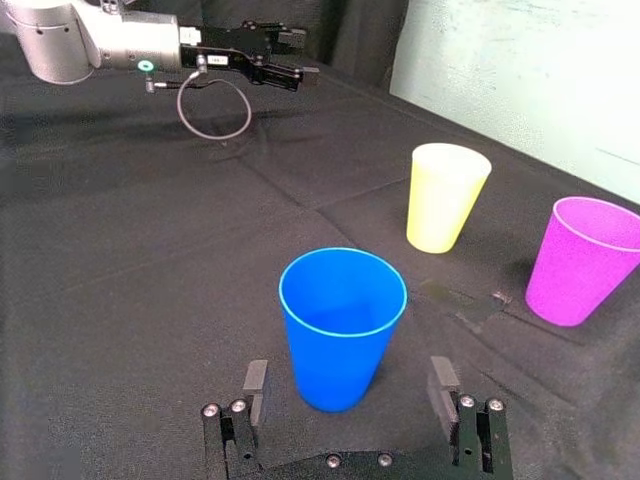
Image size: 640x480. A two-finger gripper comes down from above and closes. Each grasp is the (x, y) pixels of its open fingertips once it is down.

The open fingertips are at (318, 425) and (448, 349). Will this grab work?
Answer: No

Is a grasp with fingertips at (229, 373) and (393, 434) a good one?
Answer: No

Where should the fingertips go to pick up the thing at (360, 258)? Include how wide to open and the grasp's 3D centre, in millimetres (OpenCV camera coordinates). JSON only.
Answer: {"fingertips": [[260, 313], [418, 334]], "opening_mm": 86, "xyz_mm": [8, 42, 214]}

